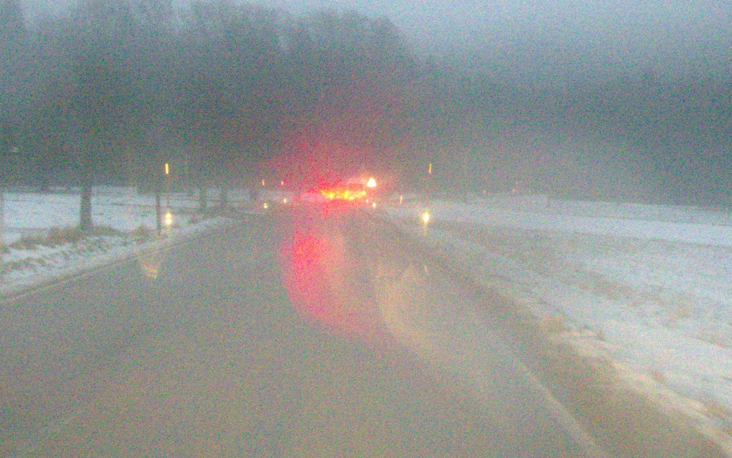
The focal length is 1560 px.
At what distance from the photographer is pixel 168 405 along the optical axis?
433 inches

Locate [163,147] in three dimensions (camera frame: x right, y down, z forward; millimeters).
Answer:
(-7012, -2810, 53949)

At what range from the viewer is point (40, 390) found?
1193 centimetres

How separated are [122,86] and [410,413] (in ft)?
144

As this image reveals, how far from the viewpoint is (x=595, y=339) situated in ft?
52.6

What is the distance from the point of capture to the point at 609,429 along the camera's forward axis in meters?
10.2

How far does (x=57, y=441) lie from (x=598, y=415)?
11.9 ft

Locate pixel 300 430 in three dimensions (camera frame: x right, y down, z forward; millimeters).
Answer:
(-419, 1272, 9930)

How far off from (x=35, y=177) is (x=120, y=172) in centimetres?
2427

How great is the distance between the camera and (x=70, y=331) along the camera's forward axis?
55.6 feet

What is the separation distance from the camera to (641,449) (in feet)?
30.9

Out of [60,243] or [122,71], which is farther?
[122,71]

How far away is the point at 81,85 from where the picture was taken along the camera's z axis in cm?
5267

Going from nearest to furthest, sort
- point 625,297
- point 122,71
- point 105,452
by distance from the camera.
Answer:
1. point 105,452
2. point 625,297
3. point 122,71

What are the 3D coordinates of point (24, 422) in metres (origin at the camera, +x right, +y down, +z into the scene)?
(-2.26, 1.27, 10.33)

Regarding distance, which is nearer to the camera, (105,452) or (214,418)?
(105,452)

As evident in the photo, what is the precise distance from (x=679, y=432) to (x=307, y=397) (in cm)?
276

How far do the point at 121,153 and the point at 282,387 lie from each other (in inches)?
1679

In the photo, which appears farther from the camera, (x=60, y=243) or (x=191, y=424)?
(x=60, y=243)

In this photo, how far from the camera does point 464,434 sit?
31.5 feet

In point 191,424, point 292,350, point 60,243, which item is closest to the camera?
point 191,424

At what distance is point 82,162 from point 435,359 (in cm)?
4208

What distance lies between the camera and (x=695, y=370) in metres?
14.7
